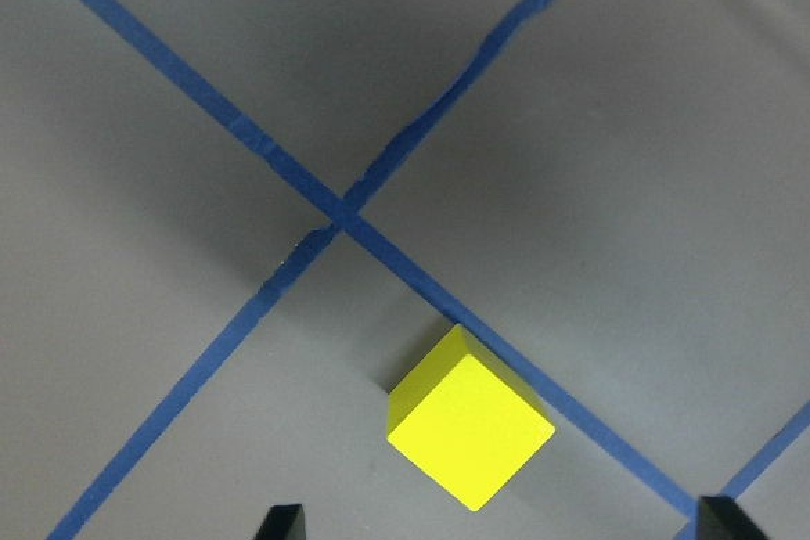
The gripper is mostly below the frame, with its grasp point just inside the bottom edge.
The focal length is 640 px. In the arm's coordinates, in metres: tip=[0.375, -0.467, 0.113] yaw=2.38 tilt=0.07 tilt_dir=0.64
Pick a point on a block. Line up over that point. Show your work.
Block: pixel (471, 418)
Where the gripper would land: (482, 390)
Gap right in the image ~ -0.005 m
Gap up in the image ~ -0.011 m
Image right, in the arm's axes = (cos(yaw), sin(yaw)) = (cos(2.38), sin(2.38)) = (-0.724, 0.690)
Image up, in the arm's axes = (-sin(yaw), cos(yaw)) = (-0.690, -0.724)
Move = gap right * image right + gap up * image up = -0.005 * (-0.724, 0.690) + (-0.011) * (-0.690, -0.724) = (0.011, 0.005) m
Goal = tip + move = (0.375, -0.467) + (0.011, 0.005) = (0.386, -0.462) m
Length of the move = sqrt(0.011**2 + 0.005**2) = 0.012 m
Lined up before the move (within 0.02 m)? 0.012 < 0.02, so yes
